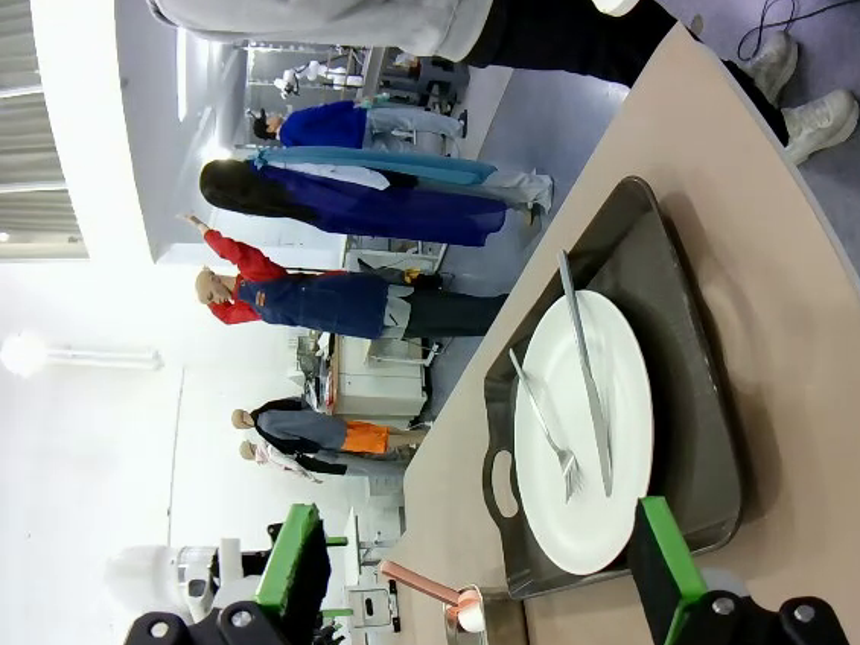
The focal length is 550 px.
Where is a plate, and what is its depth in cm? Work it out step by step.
Location: (586, 429)
Edge pixels: (582, 291), (582, 575)
Span in pixels = 575 - 291 = 284 px
Physical span ~ 25.1 cm
Distance from the camera = focal length * physical span / span in pixels = 550 * 25.1 / 284 = 48.6 cm
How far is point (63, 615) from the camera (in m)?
3.44
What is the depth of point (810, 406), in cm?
27.7
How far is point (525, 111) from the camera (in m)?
2.83
